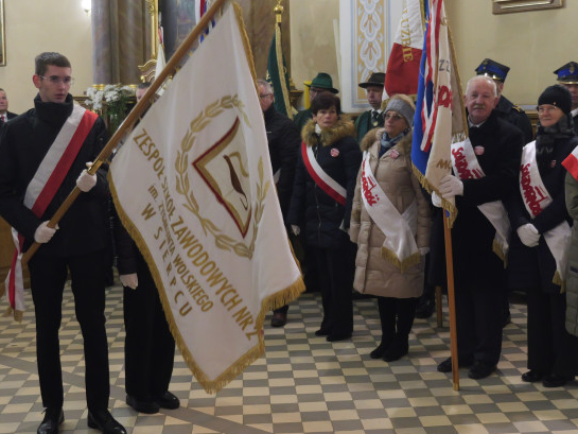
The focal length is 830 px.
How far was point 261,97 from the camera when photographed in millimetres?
6715

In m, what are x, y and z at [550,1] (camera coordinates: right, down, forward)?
(2.34, -1.92, 7.23)

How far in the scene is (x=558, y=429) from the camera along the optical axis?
4.13 metres

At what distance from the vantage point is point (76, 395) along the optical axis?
4.82 meters

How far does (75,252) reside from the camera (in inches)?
158

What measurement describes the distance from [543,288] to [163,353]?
2.14 m

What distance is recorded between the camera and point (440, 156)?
14.8 ft

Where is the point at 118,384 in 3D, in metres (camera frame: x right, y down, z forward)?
(-1.02, 1.00, 5.07)

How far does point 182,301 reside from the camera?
3330mm

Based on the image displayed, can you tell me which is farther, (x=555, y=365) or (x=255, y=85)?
(x=555, y=365)

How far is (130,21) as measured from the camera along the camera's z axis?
10.8 metres

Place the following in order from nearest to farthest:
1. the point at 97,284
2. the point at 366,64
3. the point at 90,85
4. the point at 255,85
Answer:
the point at 255,85 < the point at 97,284 < the point at 366,64 < the point at 90,85

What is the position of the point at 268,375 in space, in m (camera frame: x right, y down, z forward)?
(-0.12, 0.97, 5.19)

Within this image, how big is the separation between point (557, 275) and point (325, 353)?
1.76 metres

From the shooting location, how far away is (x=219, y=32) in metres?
3.29

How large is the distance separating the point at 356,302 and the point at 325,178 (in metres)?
1.75

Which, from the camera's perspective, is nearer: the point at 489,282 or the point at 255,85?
the point at 255,85

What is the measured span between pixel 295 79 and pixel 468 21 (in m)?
2.18

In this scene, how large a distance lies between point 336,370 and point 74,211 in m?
2.06

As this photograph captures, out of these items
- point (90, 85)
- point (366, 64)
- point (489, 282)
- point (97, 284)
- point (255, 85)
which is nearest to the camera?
point (255, 85)

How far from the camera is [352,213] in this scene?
532cm

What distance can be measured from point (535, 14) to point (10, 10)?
926 cm

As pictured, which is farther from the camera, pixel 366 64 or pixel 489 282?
pixel 366 64
